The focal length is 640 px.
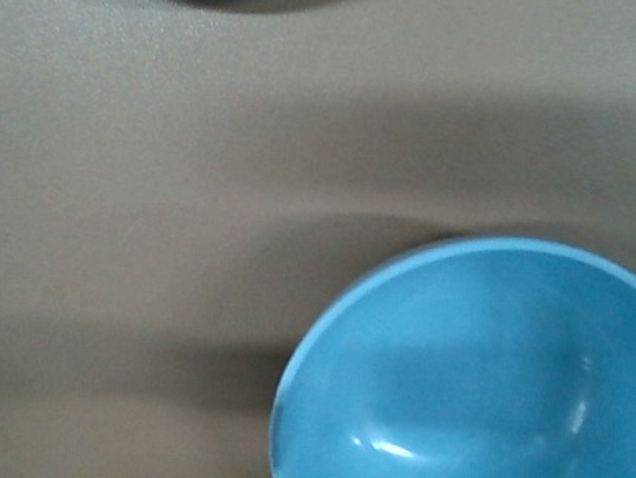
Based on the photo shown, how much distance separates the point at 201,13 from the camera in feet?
0.702

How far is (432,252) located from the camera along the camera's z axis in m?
0.190

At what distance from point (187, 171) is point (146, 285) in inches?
1.83

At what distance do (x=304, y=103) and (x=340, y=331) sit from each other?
80 mm

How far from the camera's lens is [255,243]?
233 millimetres

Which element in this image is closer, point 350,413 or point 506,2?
point 506,2

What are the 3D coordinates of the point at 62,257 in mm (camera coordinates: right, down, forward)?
(-95, 7, 235)

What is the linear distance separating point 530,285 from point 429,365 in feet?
0.158

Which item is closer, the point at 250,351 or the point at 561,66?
the point at 561,66

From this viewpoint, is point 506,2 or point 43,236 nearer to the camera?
point 506,2

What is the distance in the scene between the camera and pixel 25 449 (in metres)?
0.255

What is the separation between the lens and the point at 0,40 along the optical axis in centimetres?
21.6

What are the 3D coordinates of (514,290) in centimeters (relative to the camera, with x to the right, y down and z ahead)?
(7.0, 1.9, 22.6)

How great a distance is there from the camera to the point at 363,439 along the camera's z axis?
0.783 ft

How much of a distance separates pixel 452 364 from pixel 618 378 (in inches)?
2.28

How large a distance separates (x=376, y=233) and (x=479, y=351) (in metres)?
0.060

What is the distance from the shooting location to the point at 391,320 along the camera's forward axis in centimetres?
23.1

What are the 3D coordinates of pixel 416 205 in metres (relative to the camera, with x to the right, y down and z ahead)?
(0.035, -0.012, 0.229)

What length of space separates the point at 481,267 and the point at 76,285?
150mm

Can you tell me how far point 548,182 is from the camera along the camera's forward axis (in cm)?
22.7

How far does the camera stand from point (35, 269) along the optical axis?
0.236m
